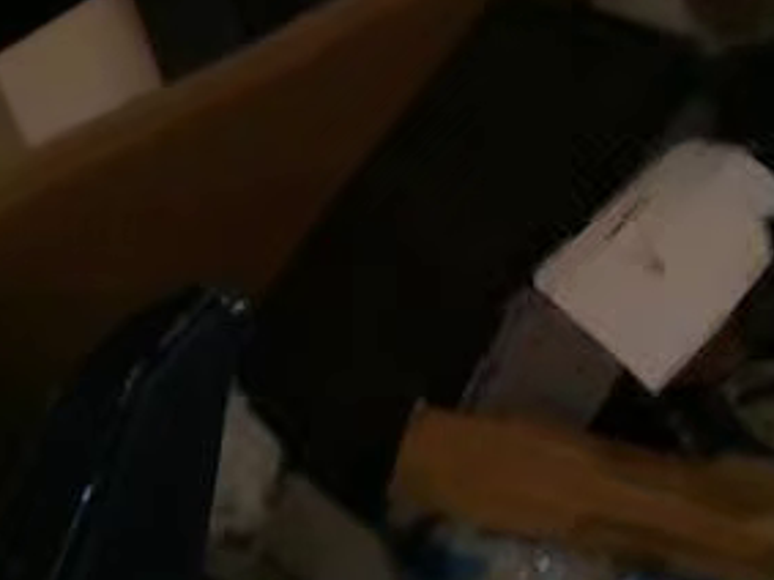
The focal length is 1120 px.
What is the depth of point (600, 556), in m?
0.335
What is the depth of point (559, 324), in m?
0.358
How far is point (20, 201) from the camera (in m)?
0.397
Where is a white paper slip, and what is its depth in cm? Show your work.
Position in the image: (652, 280)
Edge pixels: (595, 337), (753, 159)
Apparent span = √((753 - 595)² + (337 - 159)²) = 238 px
Actual span ≈ 7.6 cm
Depth = focal length × actual span / apparent span = 1120 × 7.6 / 238 = 35.8 cm
